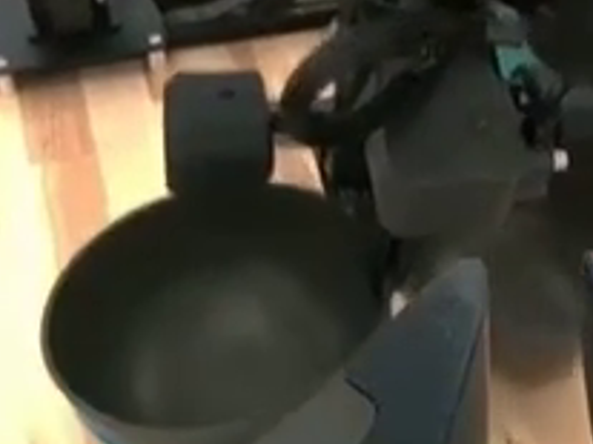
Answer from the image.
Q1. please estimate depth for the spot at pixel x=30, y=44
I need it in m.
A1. It's 0.698 m away.

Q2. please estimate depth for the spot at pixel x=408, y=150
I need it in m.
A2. It's 0.320 m away.

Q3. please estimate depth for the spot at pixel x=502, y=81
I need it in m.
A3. It's 0.318 m away.

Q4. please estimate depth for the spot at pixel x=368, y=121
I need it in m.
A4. It's 0.337 m away.

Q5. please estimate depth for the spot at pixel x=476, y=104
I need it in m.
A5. It's 0.316 m away.

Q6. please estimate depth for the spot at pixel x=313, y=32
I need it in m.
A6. It's 0.756 m away.

